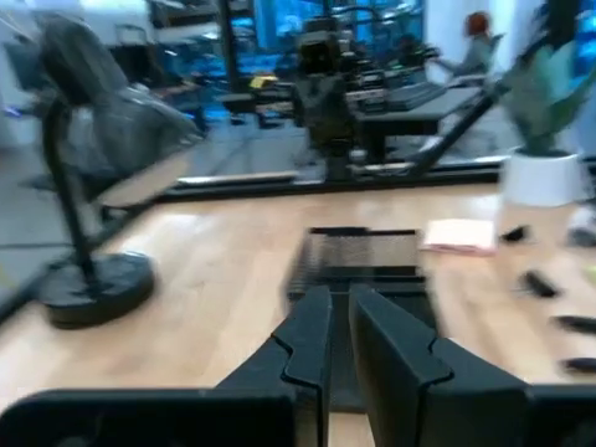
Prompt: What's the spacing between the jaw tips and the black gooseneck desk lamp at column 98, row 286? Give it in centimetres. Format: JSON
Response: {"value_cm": 41.4}

